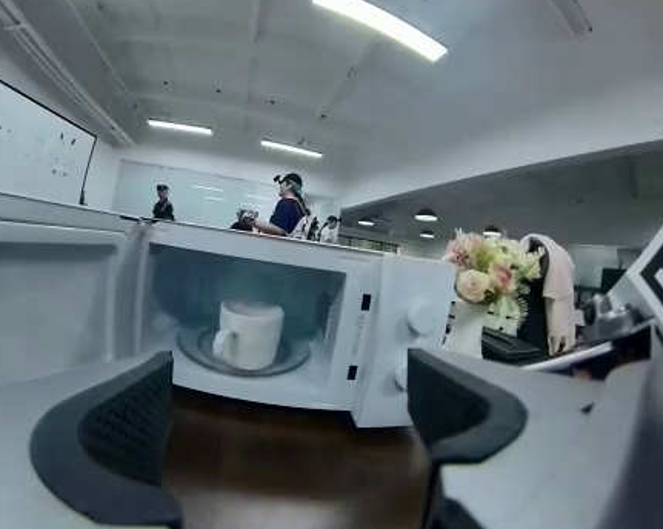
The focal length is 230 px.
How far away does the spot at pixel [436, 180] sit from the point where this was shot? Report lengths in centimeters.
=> 337.7 centimeters.
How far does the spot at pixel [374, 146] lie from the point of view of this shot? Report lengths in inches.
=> 192.2 inches.
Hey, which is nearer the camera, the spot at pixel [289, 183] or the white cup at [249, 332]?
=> The white cup at [249, 332].
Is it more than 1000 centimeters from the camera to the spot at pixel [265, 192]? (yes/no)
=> No.
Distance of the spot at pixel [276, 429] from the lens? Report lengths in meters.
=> 0.280 meters.
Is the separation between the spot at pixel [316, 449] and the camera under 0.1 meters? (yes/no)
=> No.
